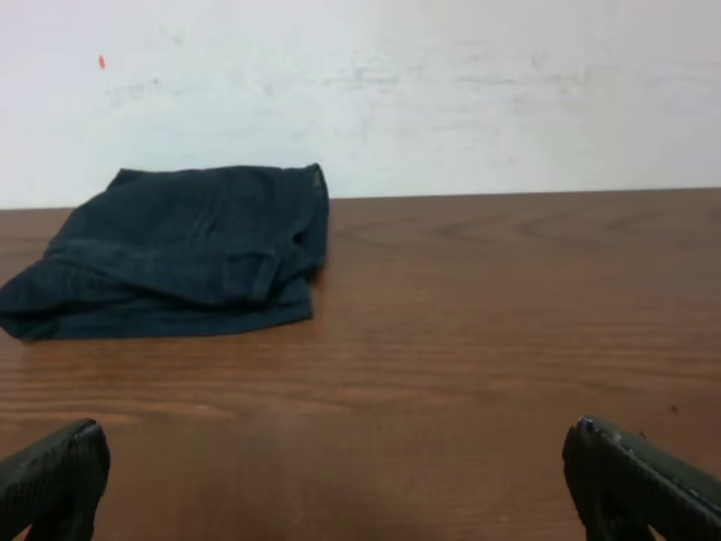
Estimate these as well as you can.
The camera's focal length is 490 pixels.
gripper advance to level with the navy garment located at <182, 257> = 28 cm
the navy garment located at <182, 257> L/R = Left
